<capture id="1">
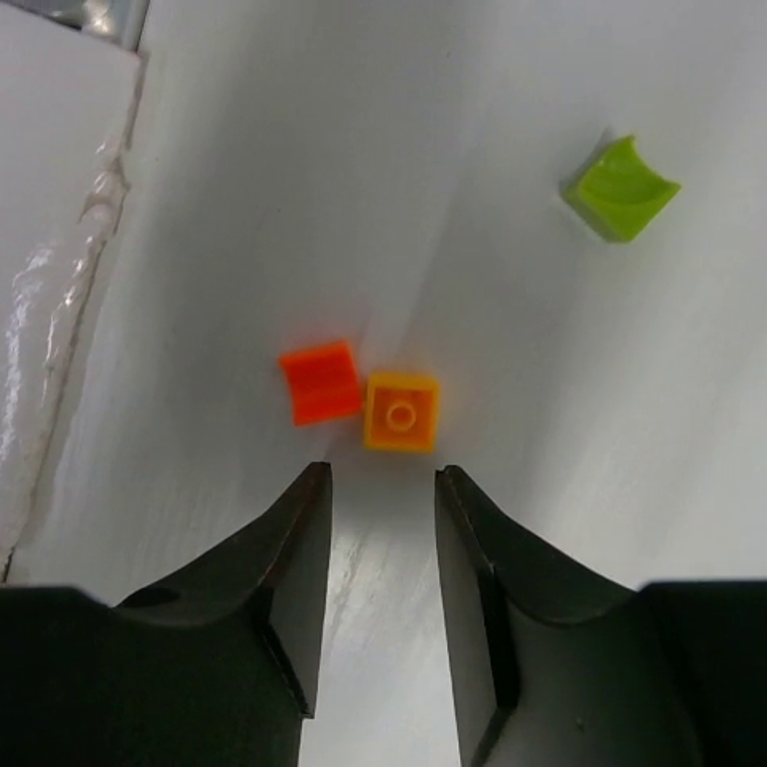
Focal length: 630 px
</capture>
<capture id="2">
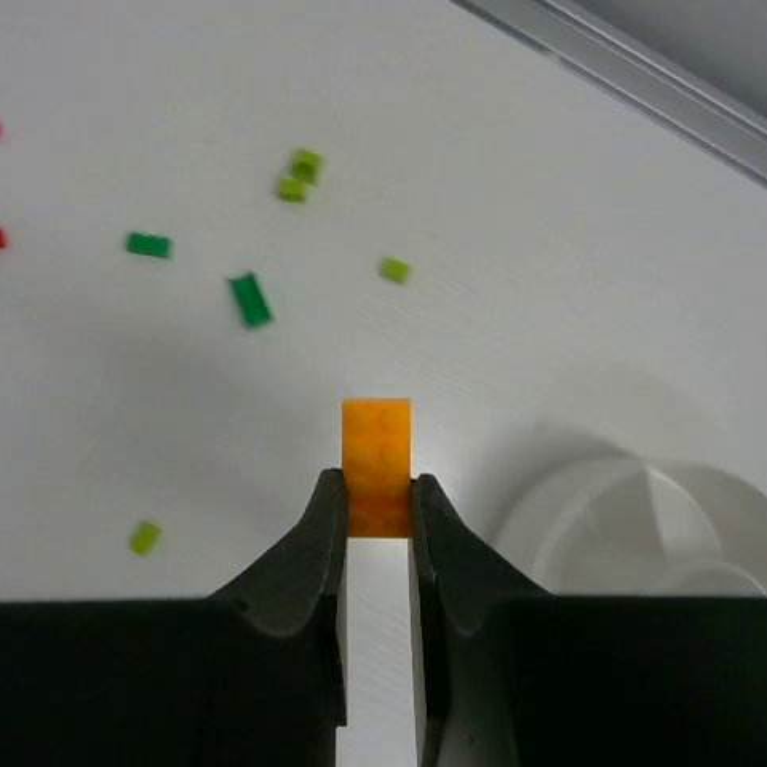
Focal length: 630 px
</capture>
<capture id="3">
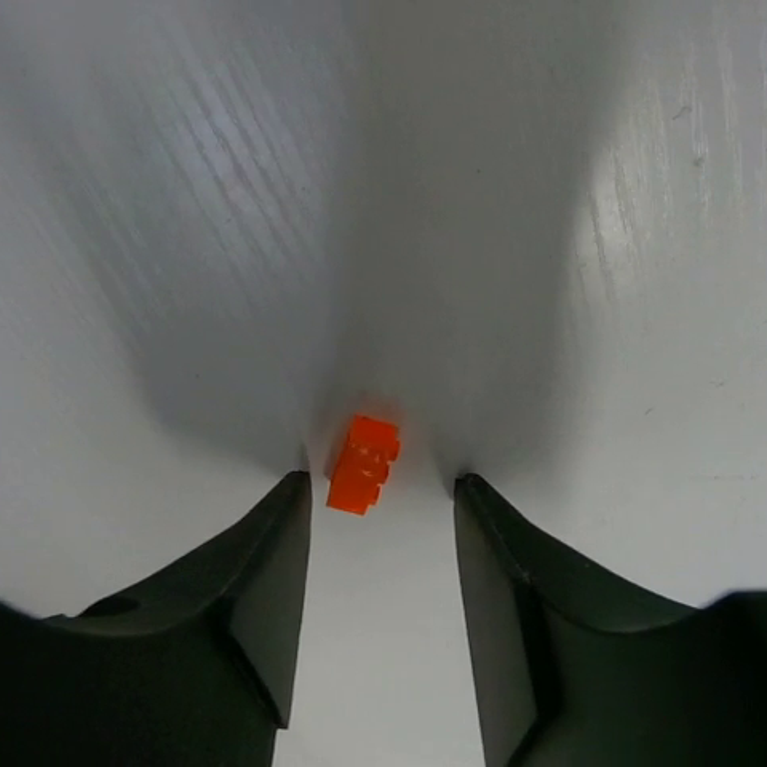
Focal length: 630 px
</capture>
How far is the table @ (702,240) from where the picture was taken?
10.5 centimeters
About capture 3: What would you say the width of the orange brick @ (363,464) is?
1.3 centimeters
